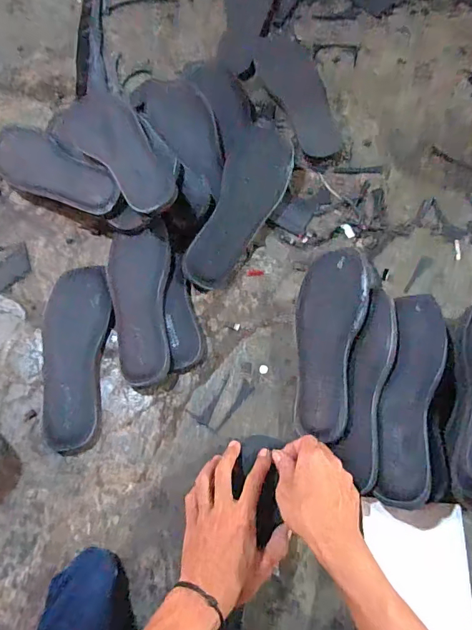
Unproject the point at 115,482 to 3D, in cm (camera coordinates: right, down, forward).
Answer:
(-14.5, 20.2, 50.3)

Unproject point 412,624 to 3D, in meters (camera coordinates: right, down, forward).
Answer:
(0.134, 0.234, 0.315)

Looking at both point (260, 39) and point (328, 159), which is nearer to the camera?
point (328, 159)

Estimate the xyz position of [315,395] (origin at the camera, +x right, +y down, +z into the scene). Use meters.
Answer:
(0.096, 0.097, 0.500)

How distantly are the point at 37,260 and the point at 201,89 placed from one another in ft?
1.245

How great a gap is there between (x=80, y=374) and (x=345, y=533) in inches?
14.50

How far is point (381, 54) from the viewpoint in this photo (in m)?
0.728

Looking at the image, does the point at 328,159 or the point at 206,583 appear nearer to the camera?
the point at 206,583

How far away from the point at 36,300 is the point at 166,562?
0.395m

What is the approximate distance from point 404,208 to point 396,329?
0.217 metres

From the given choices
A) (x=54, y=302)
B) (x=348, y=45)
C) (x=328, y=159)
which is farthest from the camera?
(x=348, y=45)

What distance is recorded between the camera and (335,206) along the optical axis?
63.5 centimetres

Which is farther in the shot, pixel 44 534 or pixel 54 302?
pixel 54 302

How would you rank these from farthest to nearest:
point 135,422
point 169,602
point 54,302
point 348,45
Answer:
point 348,45, point 54,302, point 135,422, point 169,602

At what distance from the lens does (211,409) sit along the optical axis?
0.527 meters

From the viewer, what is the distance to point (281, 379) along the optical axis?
0.540 metres

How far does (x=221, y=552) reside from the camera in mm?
399

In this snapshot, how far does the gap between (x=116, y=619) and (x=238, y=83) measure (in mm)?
765

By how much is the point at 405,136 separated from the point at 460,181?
0.112 metres

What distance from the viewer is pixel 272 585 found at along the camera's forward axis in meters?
0.462

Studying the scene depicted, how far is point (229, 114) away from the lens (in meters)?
0.661

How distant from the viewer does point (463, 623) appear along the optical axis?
0.442 m

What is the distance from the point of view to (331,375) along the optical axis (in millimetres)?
497
